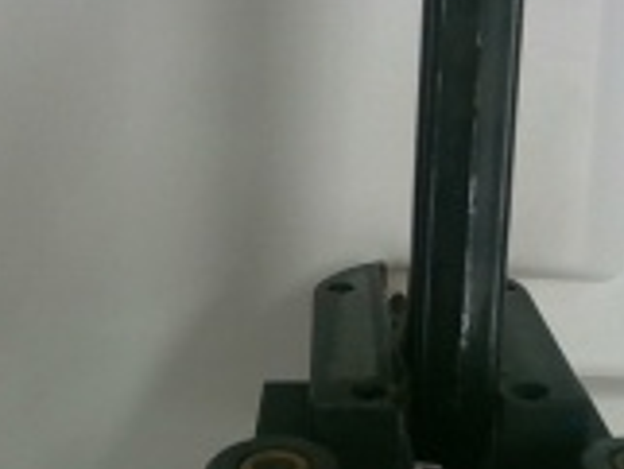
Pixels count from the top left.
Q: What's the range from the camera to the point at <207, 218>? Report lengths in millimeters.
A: About 151 mm.
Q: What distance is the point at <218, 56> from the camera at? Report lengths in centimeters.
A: About 14.7 cm.
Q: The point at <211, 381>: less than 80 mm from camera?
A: Nope.
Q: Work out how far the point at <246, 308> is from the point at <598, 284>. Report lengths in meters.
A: About 0.067 m.
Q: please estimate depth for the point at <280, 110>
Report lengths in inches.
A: About 5.8 in.
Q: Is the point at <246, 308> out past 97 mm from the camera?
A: Yep.
